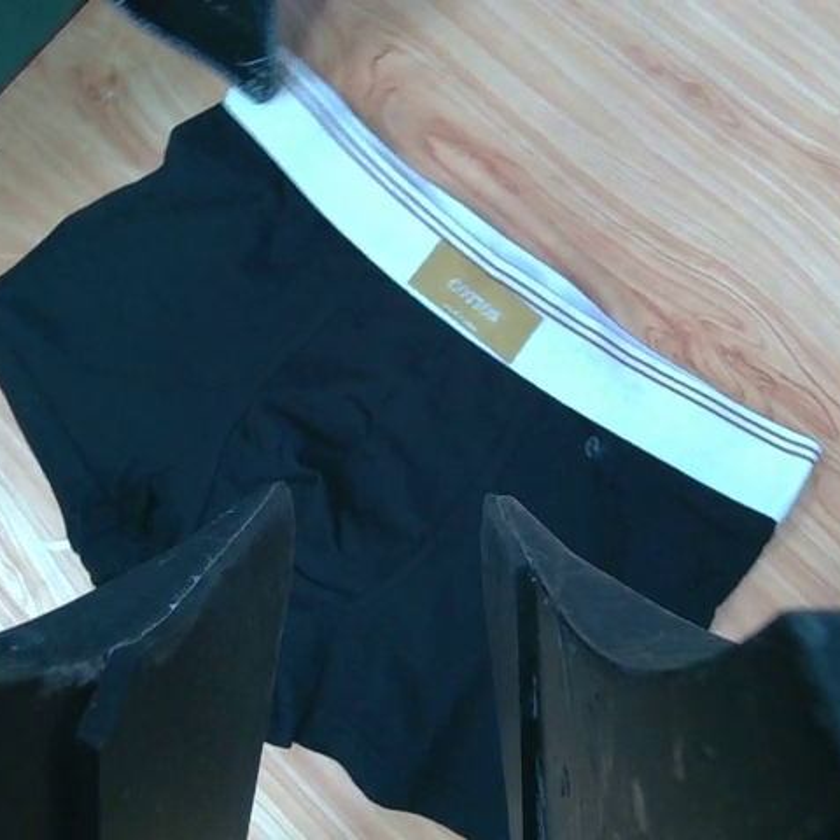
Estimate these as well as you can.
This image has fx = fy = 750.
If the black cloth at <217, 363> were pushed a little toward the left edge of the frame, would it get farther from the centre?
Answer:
Yes
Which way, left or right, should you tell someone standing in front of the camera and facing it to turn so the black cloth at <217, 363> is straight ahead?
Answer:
Right
